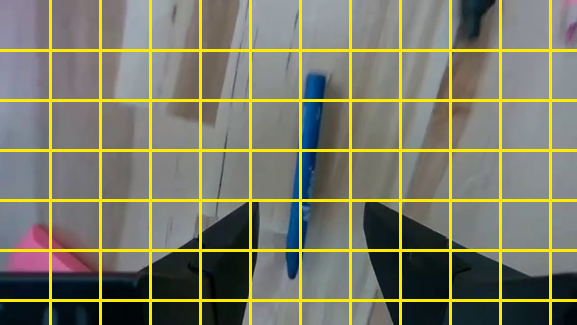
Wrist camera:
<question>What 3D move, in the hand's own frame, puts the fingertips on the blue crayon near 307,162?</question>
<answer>0.3 cm left / 1.5 cm up / 1.8 cm forward</answer>
